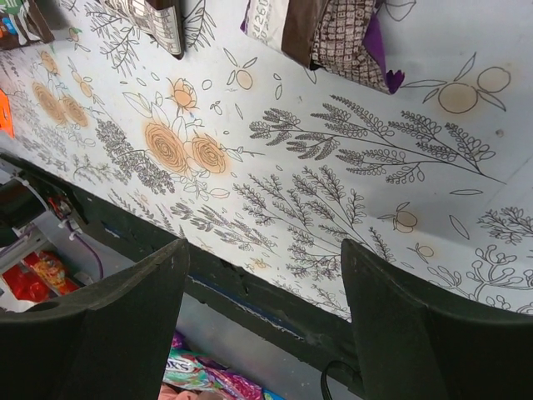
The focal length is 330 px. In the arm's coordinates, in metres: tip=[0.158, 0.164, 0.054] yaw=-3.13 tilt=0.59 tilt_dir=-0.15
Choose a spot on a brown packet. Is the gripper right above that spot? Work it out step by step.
Brown packet: pixel (25, 28)
Going straight down, the gripper lands at: (309, 191)
Offset right in the picture ~ -0.185 m
Offset up in the picture ~ 0.056 m
Picture right, in the arm's axes = (cos(yaw), sin(yaw)) = (cos(-3.13), sin(-3.13)) = (-1.000, -0.012)
Picture up, in the arm's axes = (-sin(yaw), cos(yaw)) = (0.012, -1.000)
Move = offset right * picture right + offset up * picture up = -0.185 * (-1.000, -0.012) + 0.056 * (0.012, -1.000) = (0.186, -0.054) m
Target = tip + move = (0.158, 0.164) + (0.186, -0.054) = (0.344, 0.110) m
Length of the move = sqrt(0.186**2 + (-0.054)**2) = 0.194 m
Lined up (within 0.02 m)? 0.194 >= 0.02, so no
